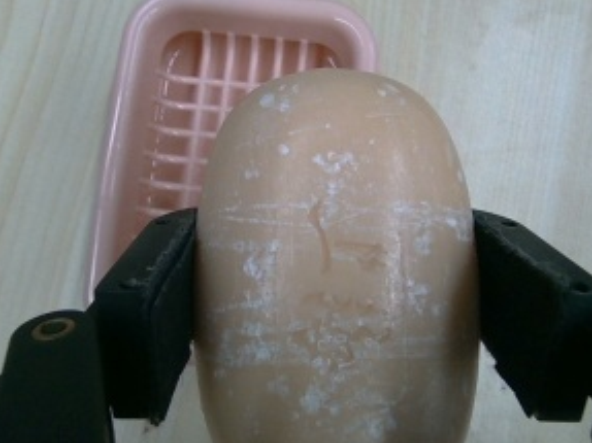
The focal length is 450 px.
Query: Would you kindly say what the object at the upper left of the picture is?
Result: It is a pink dish with a grid-like bottom, much like a soap dish.
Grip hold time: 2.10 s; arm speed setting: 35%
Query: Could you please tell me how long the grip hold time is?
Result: 2.10 s
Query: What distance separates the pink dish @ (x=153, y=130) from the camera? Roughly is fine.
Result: About 156mm.
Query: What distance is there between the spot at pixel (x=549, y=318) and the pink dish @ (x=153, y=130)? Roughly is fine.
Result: About 133mm.
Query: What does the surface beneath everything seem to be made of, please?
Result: It seems to be made of pale wood, or something with a wood-grain look.
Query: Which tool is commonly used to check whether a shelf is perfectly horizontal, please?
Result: A spirit level
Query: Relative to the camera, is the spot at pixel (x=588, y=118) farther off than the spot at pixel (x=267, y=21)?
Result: Yes.
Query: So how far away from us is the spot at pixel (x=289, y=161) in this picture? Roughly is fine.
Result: About 78mm.
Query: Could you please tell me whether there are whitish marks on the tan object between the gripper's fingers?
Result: Yes, it has whitish marks and scratches on its surface.
